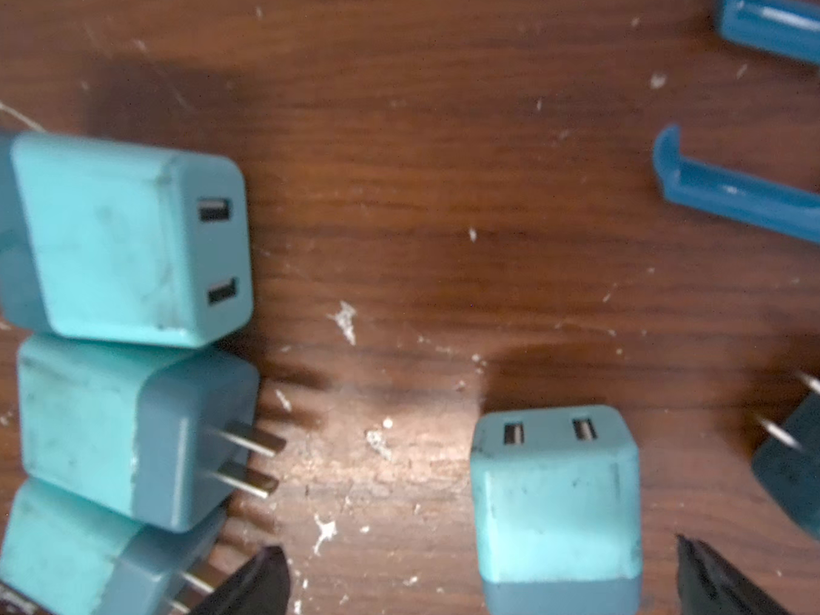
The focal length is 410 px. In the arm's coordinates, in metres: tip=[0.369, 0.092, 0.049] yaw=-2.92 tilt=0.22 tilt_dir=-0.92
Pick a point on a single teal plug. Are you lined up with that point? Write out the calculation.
Single teal plug: at (554, 515)
Spot straight below the gripper: (467, 556)
Error right in the picture ≈ 0.019 m
Error up in the picture ≈ 0.013 m
Picture right, in the arm's axes = (cos(yaw), sin(yaw)) = (cos(-2.92), sin(-2.92)) = (-0.976, -0.220)
Picture up, in the arm's axes = (-sin(yaw), cos(yaw)) = (0.220, -0.976)
Move = error right × picture right + error up × picture up = 0.019 × (-0.976, -0.220) + 0.013 × (0.220, -0.976) = (-0.016, -0.017) m
New position = tip + move = (0.369, 0.092) + (-0.016, -0.017) = (0.353, 0.075) m
Distance to move = √((-0.016)² + (-0.017)²) = 0.023 m
Lined up (within 0.02 m)? 0.023 ≥ 0.02, so no
